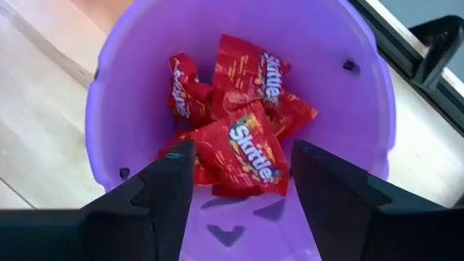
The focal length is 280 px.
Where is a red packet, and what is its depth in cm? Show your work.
Location: (237, 145)
Opposite edges: (217, 173), (278, 144)
Span in pixels = √((278 − 217)² + (173 − 144)²) = 68 px
True span ≈ 5.7 cm
Distance from the camera = focal length × true span / span in pixels = 280 × 5.7 / 68 = 23.5 cm
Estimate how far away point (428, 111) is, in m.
0.30
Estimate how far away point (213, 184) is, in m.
0.24
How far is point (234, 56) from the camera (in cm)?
23.6
